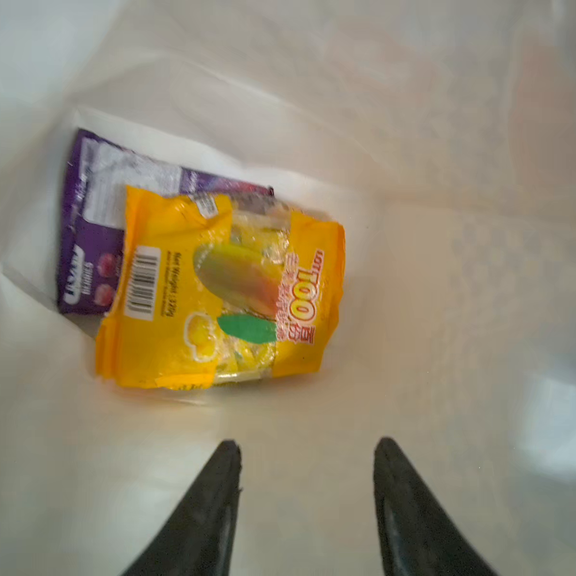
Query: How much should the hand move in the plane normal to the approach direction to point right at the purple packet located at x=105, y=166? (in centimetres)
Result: Move the gripper 13.1 centimetres to the left and 5.3 centimetres up.
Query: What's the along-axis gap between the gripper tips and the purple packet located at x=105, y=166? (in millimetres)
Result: About 162 millimetres, forward only.
